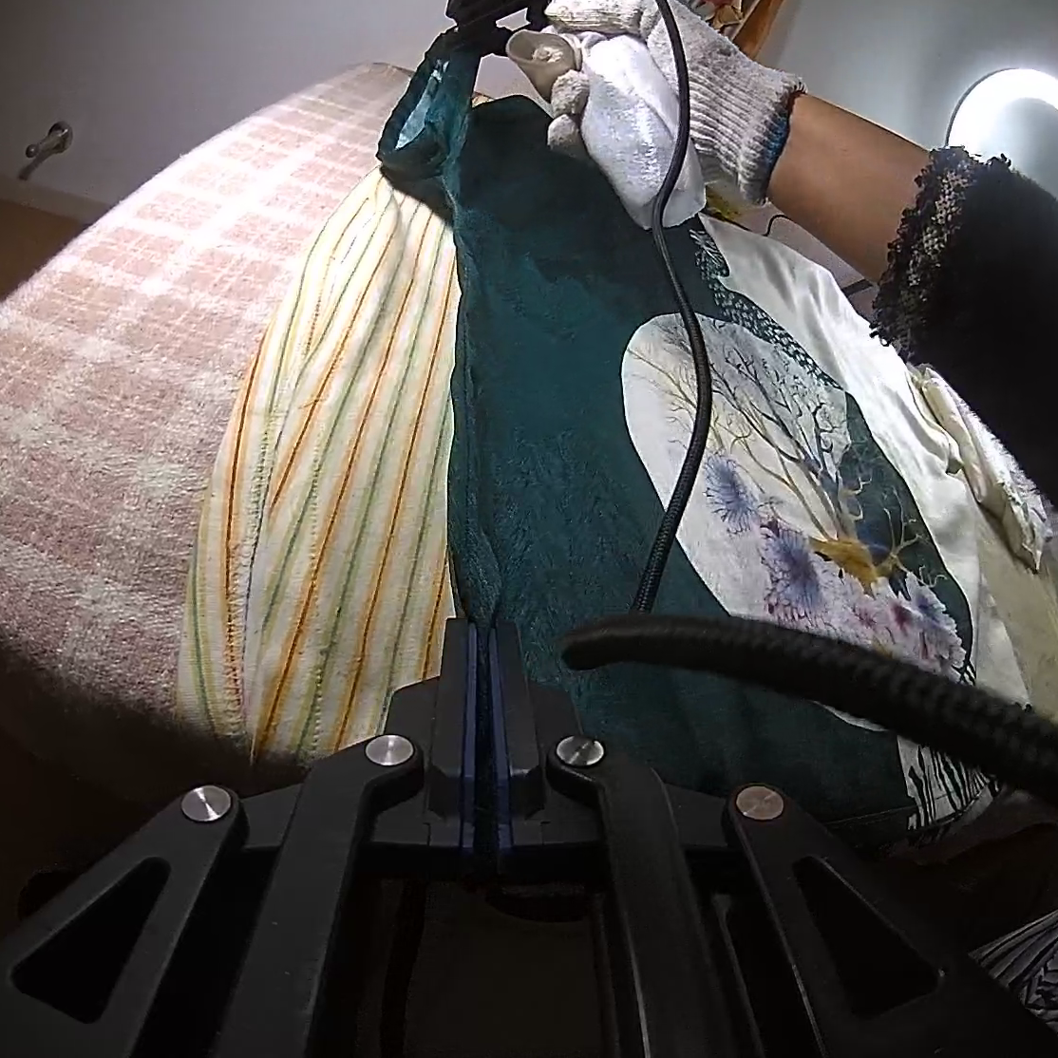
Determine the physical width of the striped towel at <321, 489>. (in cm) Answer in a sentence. I'd estimate 7.4 centimeters.
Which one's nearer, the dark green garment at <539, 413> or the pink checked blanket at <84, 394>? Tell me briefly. The pink checked blanket, it seems.
